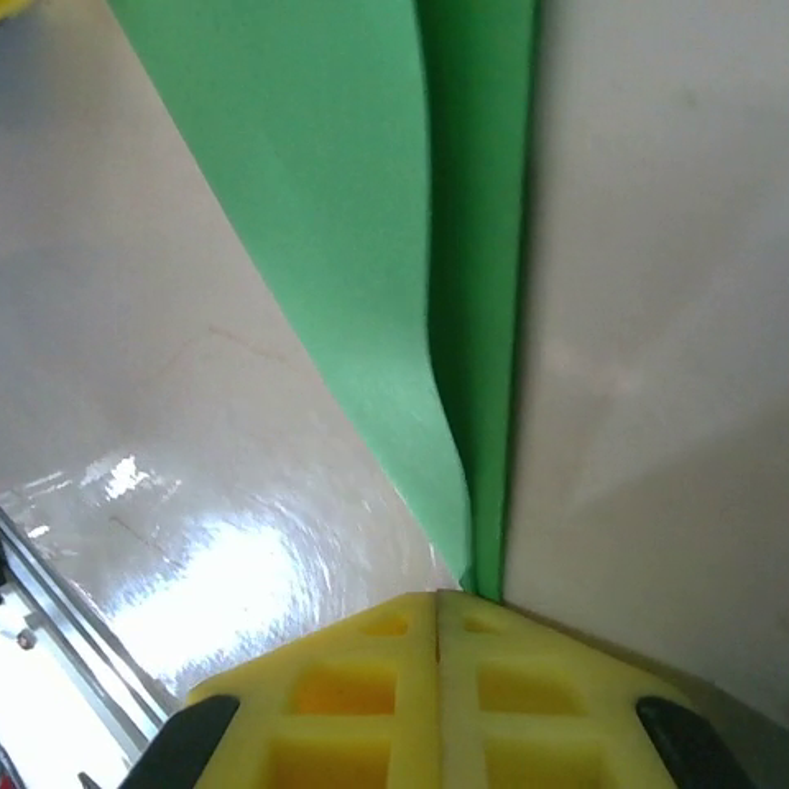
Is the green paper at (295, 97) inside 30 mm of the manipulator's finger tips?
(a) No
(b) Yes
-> a
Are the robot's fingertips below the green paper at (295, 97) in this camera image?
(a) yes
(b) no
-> a
